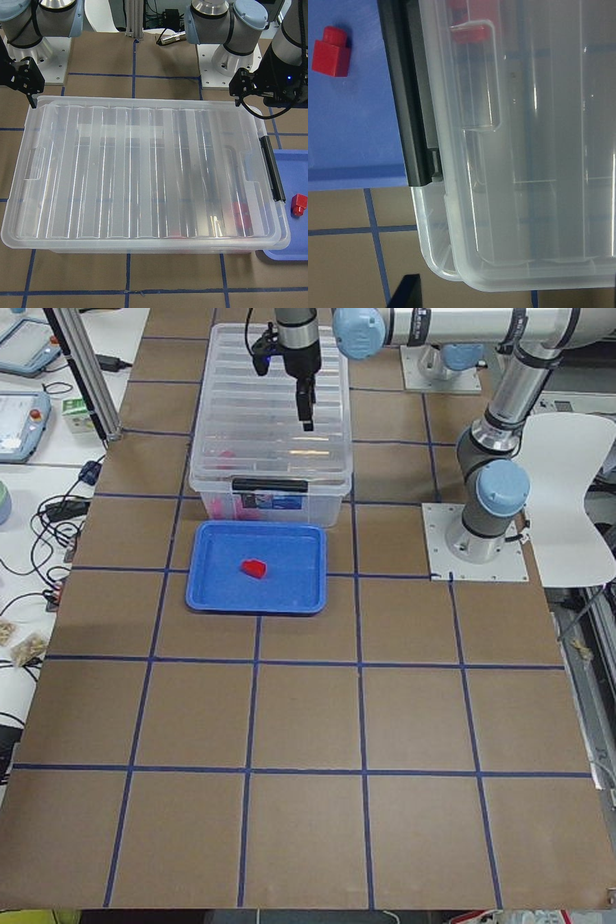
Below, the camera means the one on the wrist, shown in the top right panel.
- In order to align with the red block near (330, 57), should the arm translate left or right?
- Measured against the claw, the red block near (330, 57) lies left.
- The red block near (330, 57) — how far ahead of the fingertips along the approach axis?
- The red block near (330, 57) lies ahead of the gripper tips, along the gripper axis, by 24 centimeters.
- Using the camera on the wrist, should the hand be nudged up or down to point right at the red block near (330, 57)?
- In the camera picture, the vertical way to aim at the red block near (330, 57) is up.
